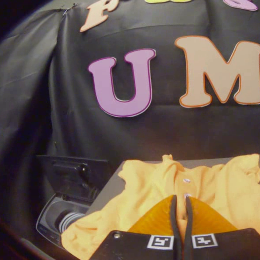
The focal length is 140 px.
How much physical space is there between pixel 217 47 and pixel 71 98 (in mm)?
672

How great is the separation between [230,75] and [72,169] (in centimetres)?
62.7

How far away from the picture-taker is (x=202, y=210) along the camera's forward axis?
94 mm

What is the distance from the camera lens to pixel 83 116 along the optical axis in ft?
2.224

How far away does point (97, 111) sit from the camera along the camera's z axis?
25.18 inches

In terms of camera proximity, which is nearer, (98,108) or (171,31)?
(171,31)

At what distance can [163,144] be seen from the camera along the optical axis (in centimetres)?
56.2

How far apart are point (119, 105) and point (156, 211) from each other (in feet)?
1.713

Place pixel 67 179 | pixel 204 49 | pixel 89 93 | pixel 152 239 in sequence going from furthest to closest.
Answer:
1. pixel 89 93
2. pixel 67 179
3. pixel 204 49
4. pixel 152 239

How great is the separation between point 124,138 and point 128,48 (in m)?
0.428

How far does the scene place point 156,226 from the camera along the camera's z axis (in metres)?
0.080

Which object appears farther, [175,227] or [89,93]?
[89,93]

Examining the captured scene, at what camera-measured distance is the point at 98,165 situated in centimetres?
41.7

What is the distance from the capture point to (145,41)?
0.455m

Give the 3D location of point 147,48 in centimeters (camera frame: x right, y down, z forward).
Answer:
(3.3, -34.8, 46.1)

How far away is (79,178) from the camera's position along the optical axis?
0.440 metres

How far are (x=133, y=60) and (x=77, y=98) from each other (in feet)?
1.079

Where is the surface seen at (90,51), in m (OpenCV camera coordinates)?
(-0.225, -0.401, 0.560)

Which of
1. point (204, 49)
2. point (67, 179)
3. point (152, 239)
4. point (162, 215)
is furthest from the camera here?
point (67, 179)

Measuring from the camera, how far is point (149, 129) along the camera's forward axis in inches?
22.31

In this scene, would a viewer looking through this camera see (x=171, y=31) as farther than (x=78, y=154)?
No

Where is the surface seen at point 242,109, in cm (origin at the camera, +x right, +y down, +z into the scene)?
(38.5, -9.5, 39.2)

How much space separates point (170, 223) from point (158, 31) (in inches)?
23.87
